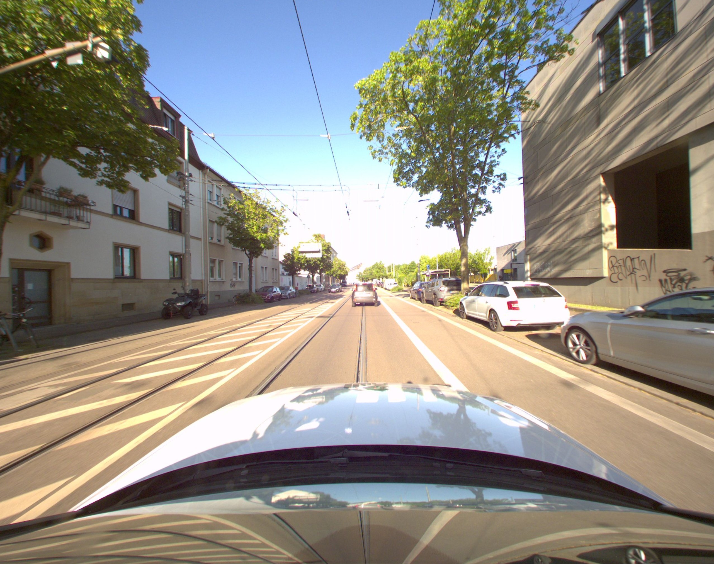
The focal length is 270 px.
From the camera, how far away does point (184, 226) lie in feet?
60.8

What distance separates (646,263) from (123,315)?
22.0m

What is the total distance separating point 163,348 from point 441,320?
8.87 metres

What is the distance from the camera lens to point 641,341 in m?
3.67

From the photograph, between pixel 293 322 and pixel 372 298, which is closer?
pixel 293 322

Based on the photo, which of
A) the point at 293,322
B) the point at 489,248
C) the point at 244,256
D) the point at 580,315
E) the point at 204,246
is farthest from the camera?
the point at 489,248

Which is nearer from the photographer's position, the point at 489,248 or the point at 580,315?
the point at 580,315

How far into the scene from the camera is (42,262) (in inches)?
415

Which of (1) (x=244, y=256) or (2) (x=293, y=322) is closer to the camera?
(2) (x=293, y=322)

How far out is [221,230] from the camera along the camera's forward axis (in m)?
23.6

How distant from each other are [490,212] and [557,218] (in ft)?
11.1

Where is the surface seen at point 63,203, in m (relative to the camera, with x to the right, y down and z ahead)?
(-11.76, -3.10, 11.10)

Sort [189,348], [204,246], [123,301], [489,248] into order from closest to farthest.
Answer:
[189,348] < [123,301] < [204,246] < [489,248]

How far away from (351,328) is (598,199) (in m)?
10.7

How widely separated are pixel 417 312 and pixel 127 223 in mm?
15419

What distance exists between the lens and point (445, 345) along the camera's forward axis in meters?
6.38

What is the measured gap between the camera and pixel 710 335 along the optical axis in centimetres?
295

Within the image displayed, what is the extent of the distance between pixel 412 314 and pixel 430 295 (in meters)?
4.73

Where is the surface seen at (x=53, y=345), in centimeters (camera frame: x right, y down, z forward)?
(-839, 174, 770)

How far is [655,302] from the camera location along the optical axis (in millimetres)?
3732

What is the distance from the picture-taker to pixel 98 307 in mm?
12583

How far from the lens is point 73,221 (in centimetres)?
1078

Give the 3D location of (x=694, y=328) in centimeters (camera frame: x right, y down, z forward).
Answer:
(392, 54, 305)
